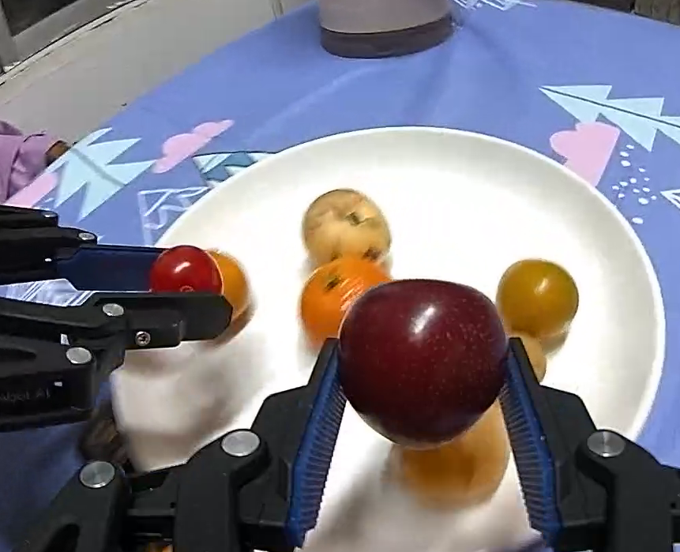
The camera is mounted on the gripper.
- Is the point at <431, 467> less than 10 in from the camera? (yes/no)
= Yes.
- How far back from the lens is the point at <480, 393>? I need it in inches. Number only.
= 3.8
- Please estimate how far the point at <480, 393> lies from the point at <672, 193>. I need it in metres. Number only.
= 0.264
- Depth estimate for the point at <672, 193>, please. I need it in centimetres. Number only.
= 26.3
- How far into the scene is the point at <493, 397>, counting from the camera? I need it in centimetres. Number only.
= 10.0
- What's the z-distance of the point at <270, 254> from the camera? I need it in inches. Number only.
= 11.1
